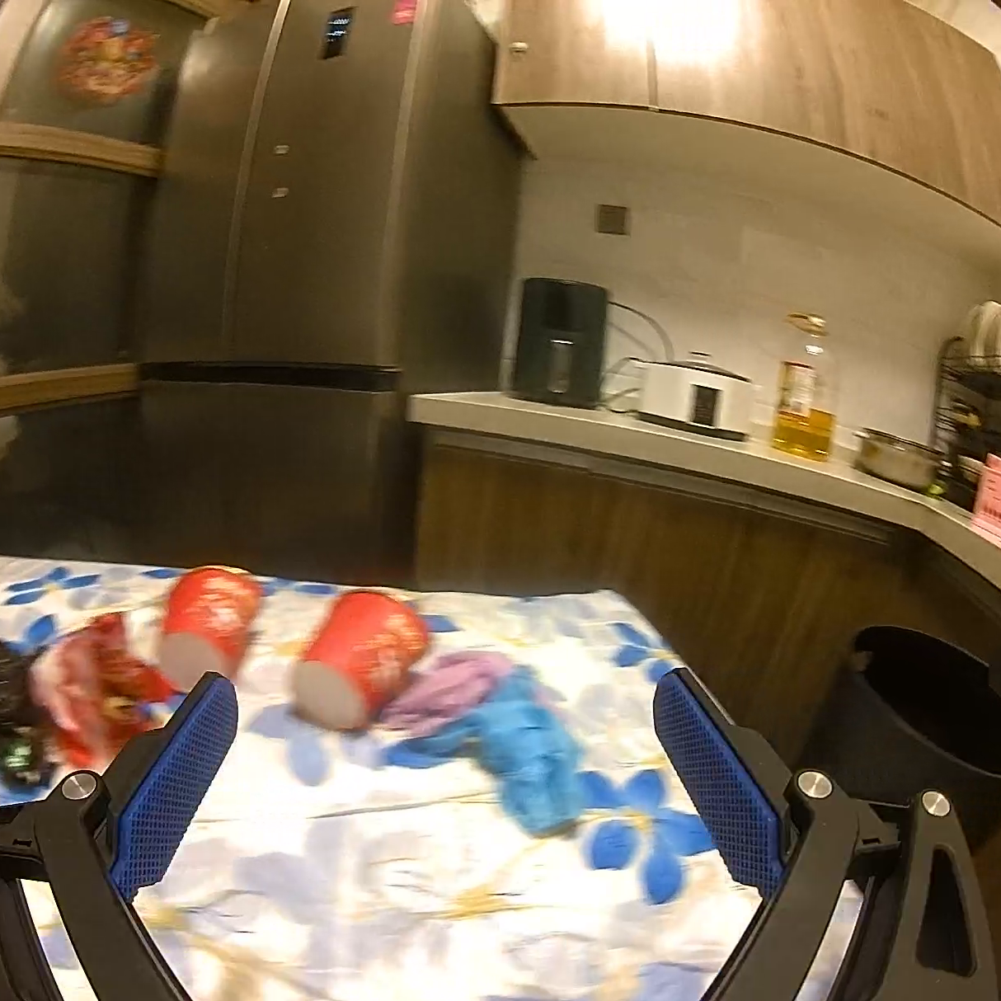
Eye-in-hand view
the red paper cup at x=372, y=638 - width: 2.4 inches
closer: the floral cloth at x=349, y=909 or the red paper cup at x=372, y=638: the floral cloth
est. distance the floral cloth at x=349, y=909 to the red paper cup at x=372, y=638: 6.4 inches
